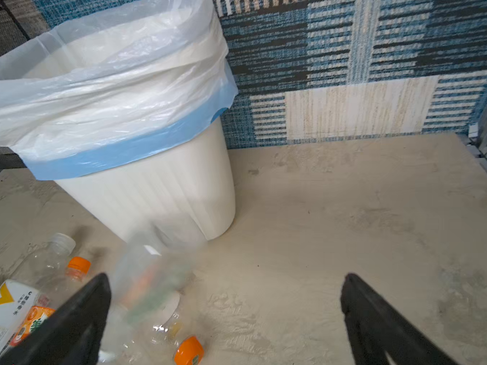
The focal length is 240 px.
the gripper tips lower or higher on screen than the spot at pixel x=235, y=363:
higher
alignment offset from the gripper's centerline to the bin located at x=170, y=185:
2.5 inches left, then 2.8 inches down
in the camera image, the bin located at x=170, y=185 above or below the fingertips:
above
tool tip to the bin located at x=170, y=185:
8.0 inches
